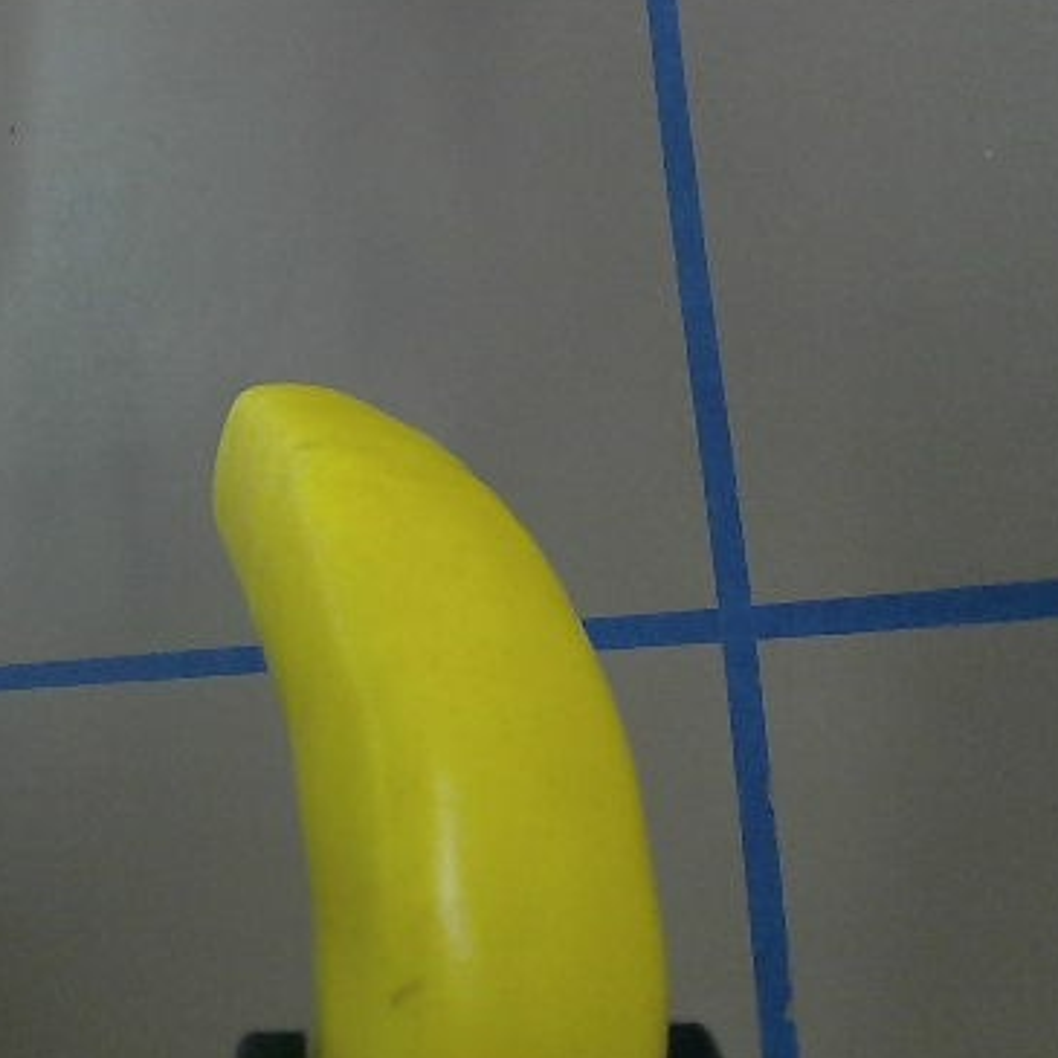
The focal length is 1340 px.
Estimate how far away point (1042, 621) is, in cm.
34.7
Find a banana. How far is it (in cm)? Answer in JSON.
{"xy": [488, 940], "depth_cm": 11.9}
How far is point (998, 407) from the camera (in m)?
0.365
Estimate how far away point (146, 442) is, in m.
0.529
